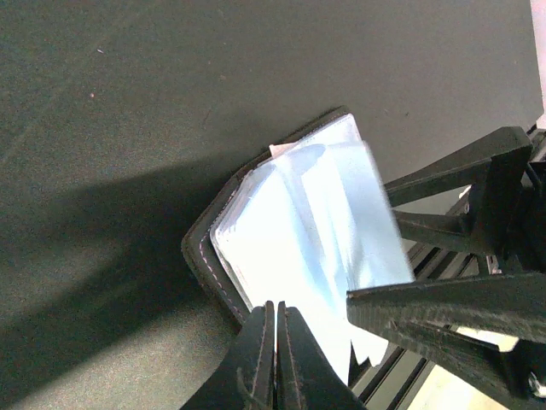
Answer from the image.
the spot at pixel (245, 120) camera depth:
156mm.
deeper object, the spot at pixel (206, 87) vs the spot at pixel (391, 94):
The spot at pixel (391, 94).
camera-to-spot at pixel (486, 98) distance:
356mm.
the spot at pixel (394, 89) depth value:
239mm.
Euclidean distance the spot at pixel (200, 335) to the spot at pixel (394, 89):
206mm.
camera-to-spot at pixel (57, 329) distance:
108mm.
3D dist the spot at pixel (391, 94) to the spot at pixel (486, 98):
193mm.
